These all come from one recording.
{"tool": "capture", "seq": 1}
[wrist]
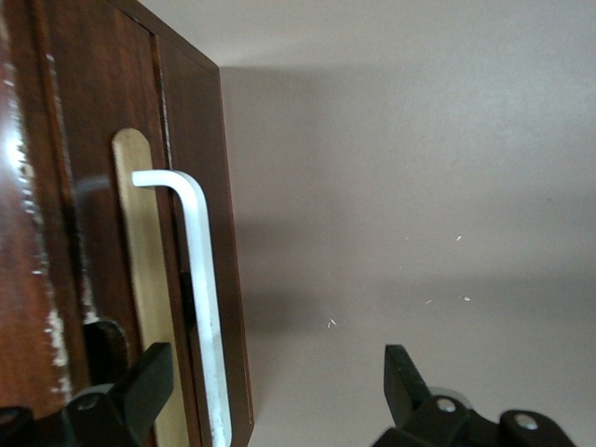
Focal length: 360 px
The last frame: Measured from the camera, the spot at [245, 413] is 33 centimetres away.
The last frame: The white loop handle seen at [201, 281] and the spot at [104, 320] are 4 centimetres apart.
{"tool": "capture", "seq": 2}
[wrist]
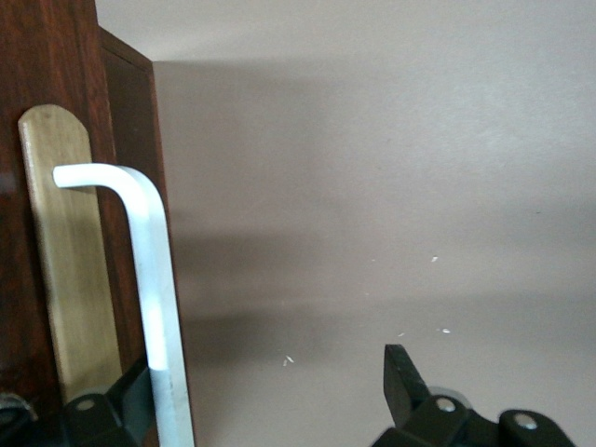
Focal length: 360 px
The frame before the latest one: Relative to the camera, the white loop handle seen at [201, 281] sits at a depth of 17 centimetres.
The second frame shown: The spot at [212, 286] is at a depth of 28 centimetres.
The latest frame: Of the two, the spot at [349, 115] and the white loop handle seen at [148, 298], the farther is the spot at [349, 115].
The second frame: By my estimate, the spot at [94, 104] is 15 centimetres from the camera.
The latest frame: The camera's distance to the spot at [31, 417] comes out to 10 centimetres.
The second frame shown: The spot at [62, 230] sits 12 centimetres from the camera.
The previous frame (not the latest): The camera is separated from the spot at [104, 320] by 15 centimetres.
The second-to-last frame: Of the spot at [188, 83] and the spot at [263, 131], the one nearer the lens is the spot at [188, 83].
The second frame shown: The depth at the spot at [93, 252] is 13 centimetres.
